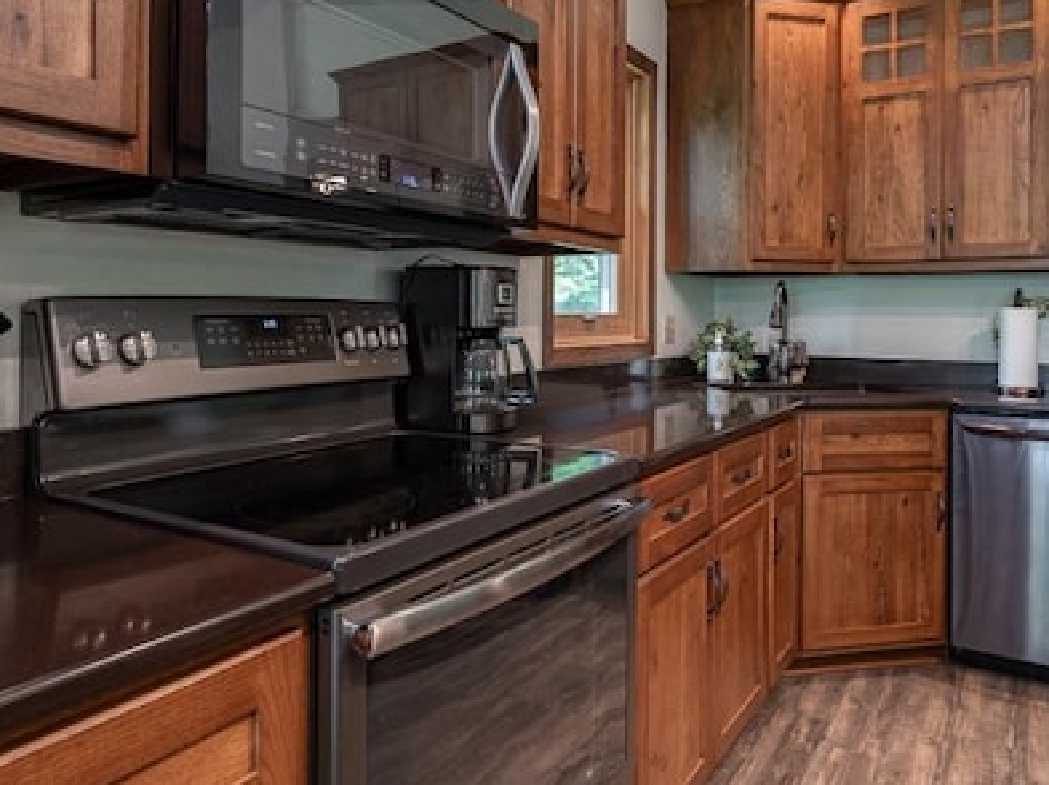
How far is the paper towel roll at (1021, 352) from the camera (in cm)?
298.8
